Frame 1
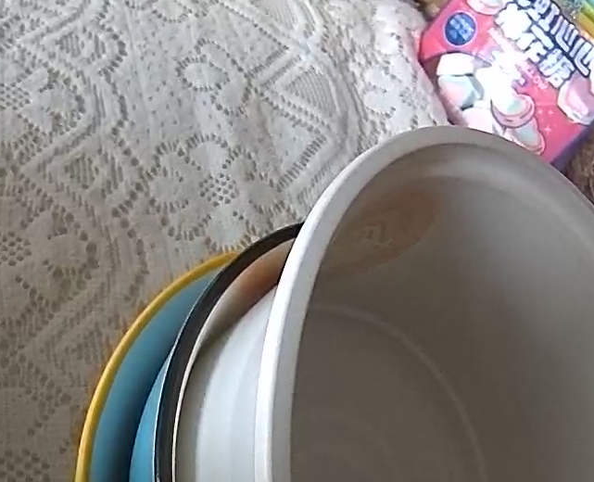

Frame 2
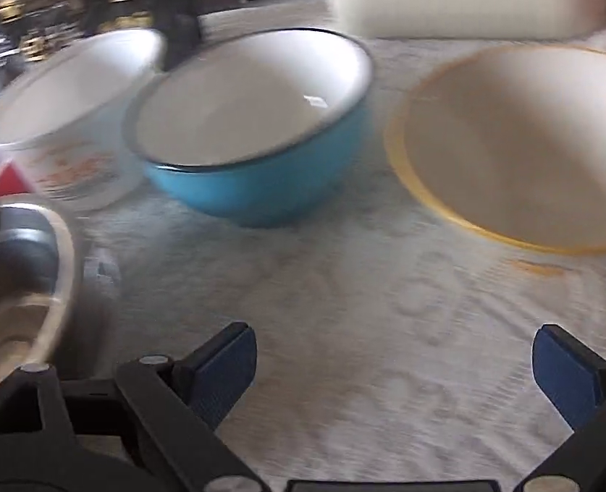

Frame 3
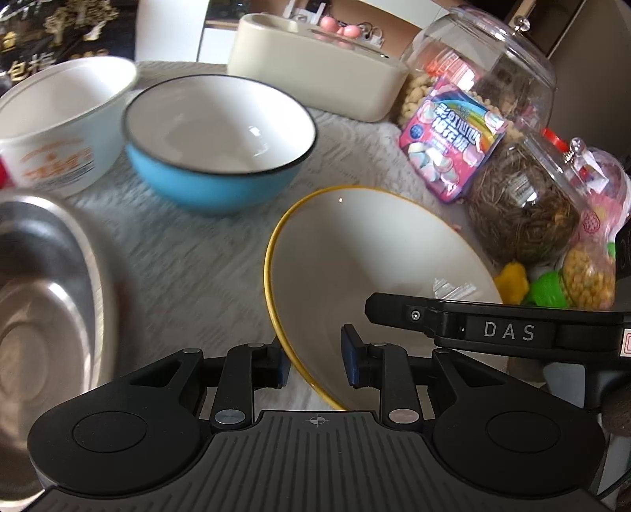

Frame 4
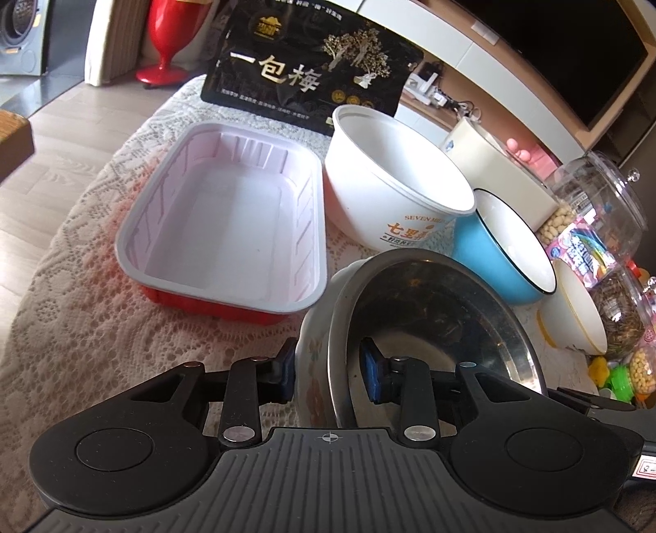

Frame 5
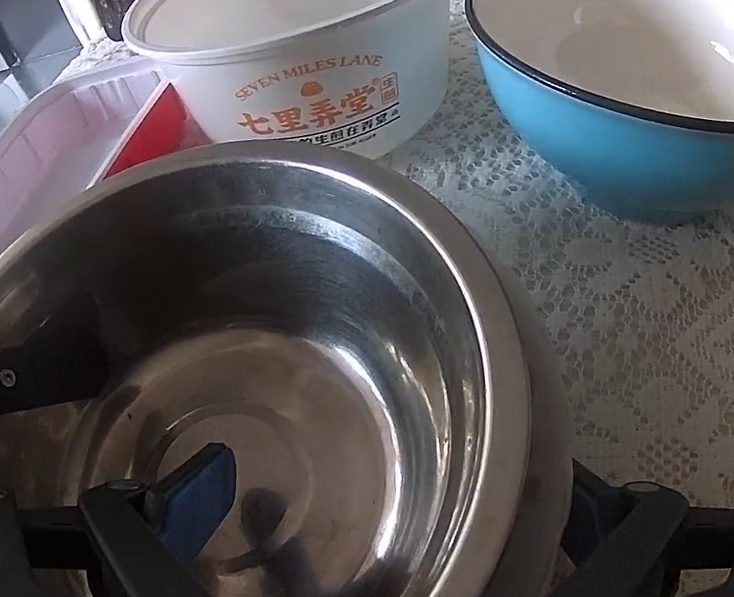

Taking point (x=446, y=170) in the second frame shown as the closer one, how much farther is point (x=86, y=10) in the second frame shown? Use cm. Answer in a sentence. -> It's 21.1 cm farther away.
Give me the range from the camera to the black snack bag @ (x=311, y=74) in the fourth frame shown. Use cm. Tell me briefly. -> Estimated at 30.6 cm.
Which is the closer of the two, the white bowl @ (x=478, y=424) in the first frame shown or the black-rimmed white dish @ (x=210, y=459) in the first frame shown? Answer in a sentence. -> The black-rimmed white dish is closer to the camera.
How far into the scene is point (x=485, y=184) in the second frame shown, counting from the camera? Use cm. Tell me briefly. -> 27.1 cm, roughly.
